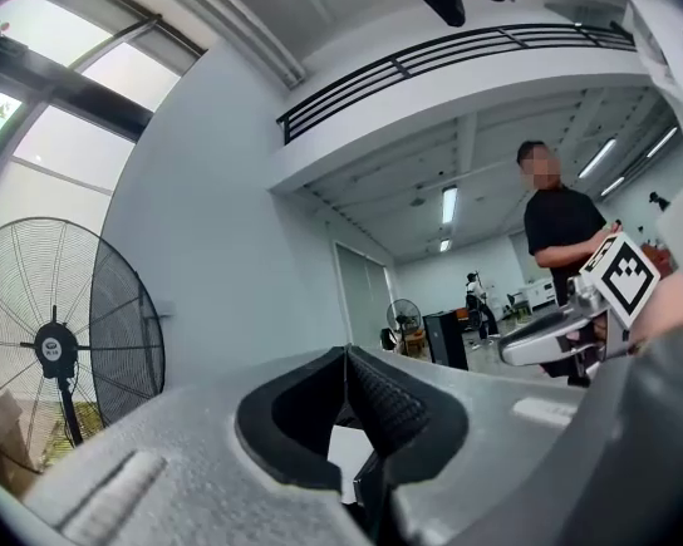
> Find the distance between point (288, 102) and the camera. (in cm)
235
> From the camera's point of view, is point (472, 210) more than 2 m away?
Yes.
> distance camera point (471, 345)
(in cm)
359
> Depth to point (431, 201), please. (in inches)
113
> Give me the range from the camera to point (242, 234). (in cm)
135
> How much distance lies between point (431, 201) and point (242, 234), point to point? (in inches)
114
